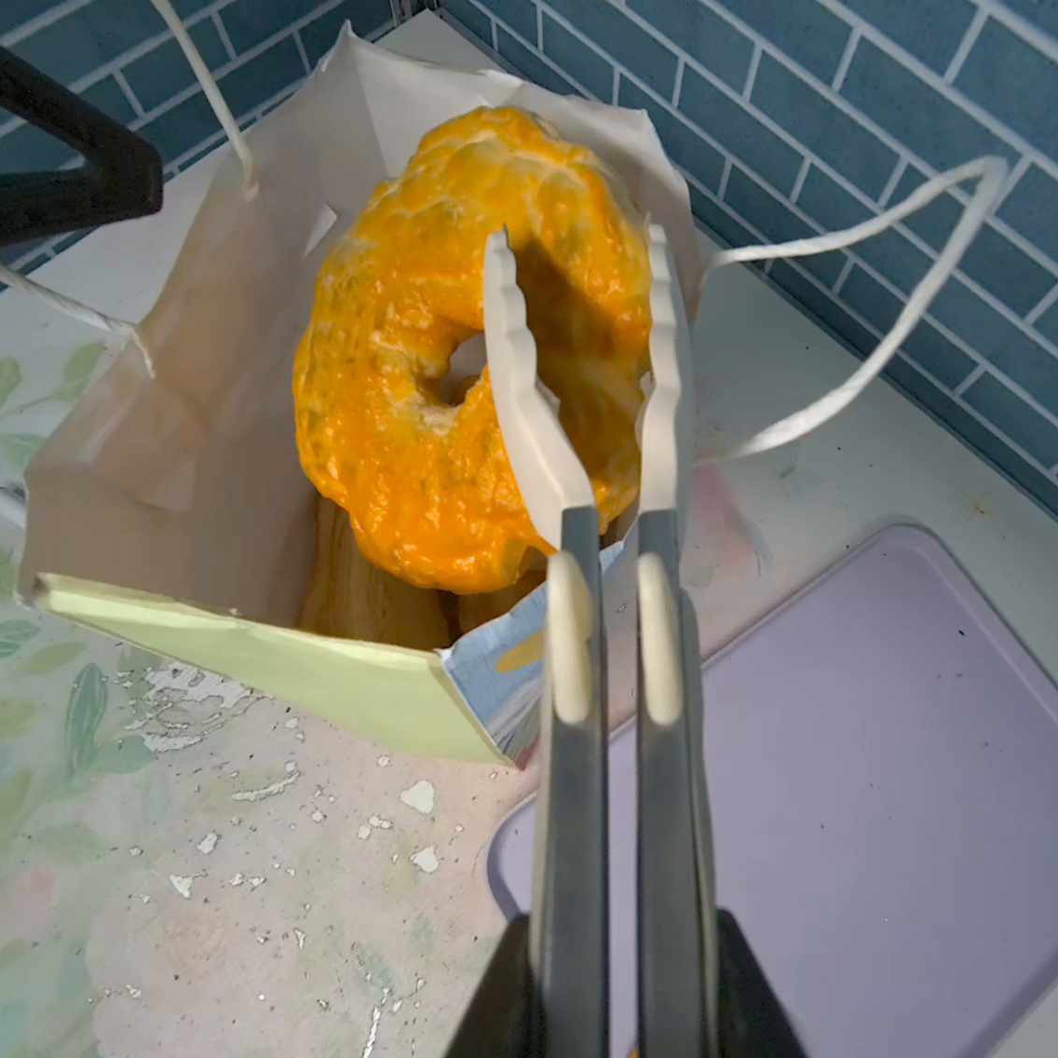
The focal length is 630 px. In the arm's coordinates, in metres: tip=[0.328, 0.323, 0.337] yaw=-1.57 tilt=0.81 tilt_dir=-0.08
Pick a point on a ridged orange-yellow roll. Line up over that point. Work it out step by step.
Ridged orange-yellow roll: at (401, 452)
Going straight down, the gripper lands at: (605, 946)
Offset right in the image ≈ -0.050 m
Offset up in the image ≈ 0.102 m
Image right, in the arm's axes = (cos(yaw), sin(yaw)) = (cos(-1.57), sin(-1.57)) = (0.001, -1.000)
Image up, in the arm's axes = (-sin(yaw), cos(yaw)) = (1.000, 0.001)
Move = offset right * image right + offset up * image up = -0.050 * (0.001, -1.000) + 0.102 * (1.000, 0.001) = (0.102, 0.050) m
Goal = tip + move = (0.328, 0.323) + (0.102, 0.050) = (0.430, 0.373) m
Distance to move = sqrt(0.102^2 + 0.050^2) = 0.114 m
Lined up to begin with (within 0.02 m)? 0.114 >= 0.02, so no
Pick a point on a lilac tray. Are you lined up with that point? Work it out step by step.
Lilac tray: at (935, 832)
Going straight down, the gripper lands at: (605, 946)
Offset right in the image ≈ 0.242 m
Offset up in the image ≈ 0.010 m
Image right, in the arm's axes = (cos(yaw), sin(yaw)) = (cos(-1.57), sin(-1.57)) = (0.001, -1.000)
Image up, in the arm's axes = (-sin(yaw), cos(yaw)) = (1.000, 0.001)
Move = offset right * image right + offset up * image up = 0.242 * (0.001, -1.000) + 0.010 * (1.000, 0.001) = (0.010, -0.242) m
Goal = tip + move = (0.328, 0.323) + (0.010, -0.242) = (0.338, 0.081) m
Distance to move = sqrt(0.010^2 + (-0.242)^2) = 0.242 m
Lined up (within 0.02 m)? 0.242 >= 0.02, so no
